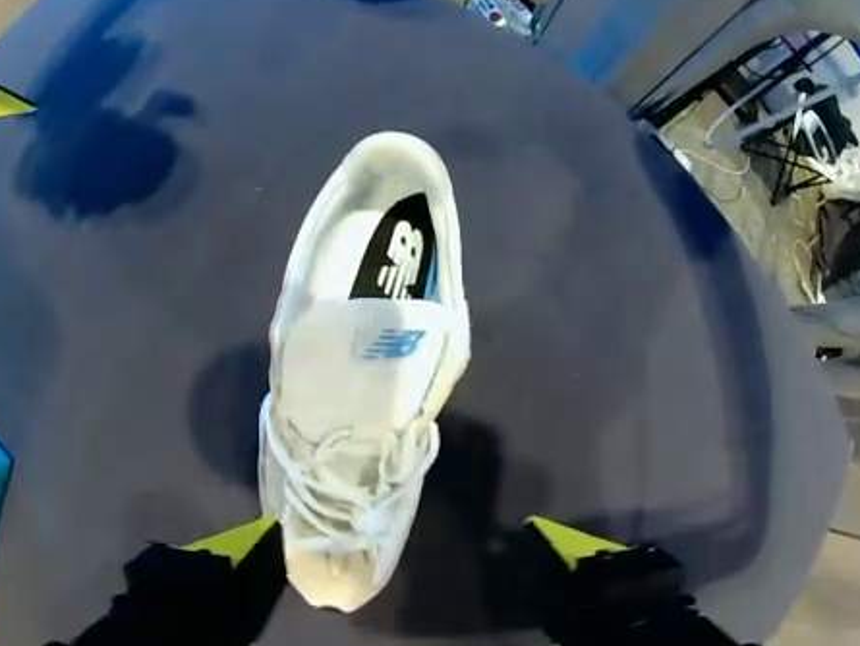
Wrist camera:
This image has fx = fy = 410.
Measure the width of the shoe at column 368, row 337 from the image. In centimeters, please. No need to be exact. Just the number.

9

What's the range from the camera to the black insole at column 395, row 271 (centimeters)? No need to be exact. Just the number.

25

